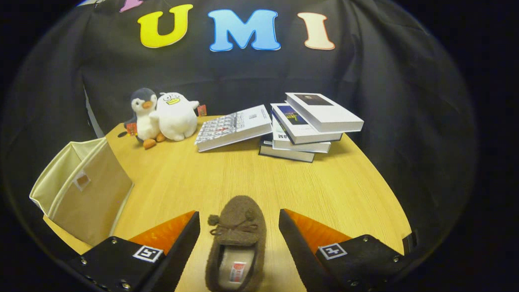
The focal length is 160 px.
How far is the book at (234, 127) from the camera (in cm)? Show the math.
True size ≈ 23.8 cm
Edge pixels: (196, 138), (270, 117)
Apparent size = √((270 − 196)² + (138 − 117)²) = 77 px
Distance from the camera = focal length × true size ÷ apparent size = 160 × 23.8 ÷ 77 = 49.5 cm
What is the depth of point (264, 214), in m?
0.309
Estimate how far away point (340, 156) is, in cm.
44.2
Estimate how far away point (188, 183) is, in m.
0.392
